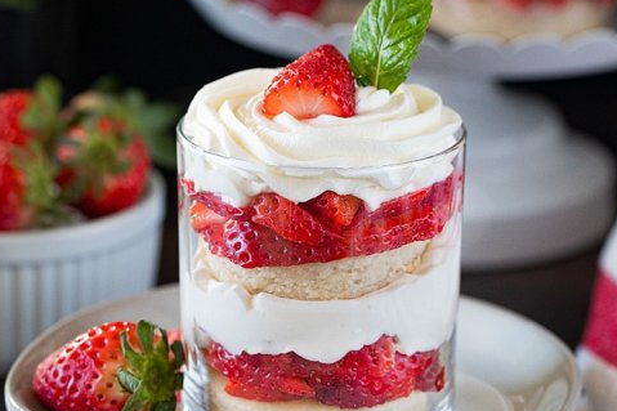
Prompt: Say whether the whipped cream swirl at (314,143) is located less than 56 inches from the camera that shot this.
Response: yep

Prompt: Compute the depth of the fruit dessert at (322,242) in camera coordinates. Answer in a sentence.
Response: Relative to the camera, the fruit dessert at (322,242) sits at a depth of 24.5 inches.

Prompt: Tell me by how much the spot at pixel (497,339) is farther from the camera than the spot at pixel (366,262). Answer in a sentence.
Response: Taking the spot at pixel (366,262) as the reference, the spot at pixel (497,339) is farther away by 3.8 inches.

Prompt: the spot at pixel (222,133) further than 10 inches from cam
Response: yep

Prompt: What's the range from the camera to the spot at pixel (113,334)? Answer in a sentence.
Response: The camera sees the spot at pixel (113,334) at a depth of 26.1 inches.

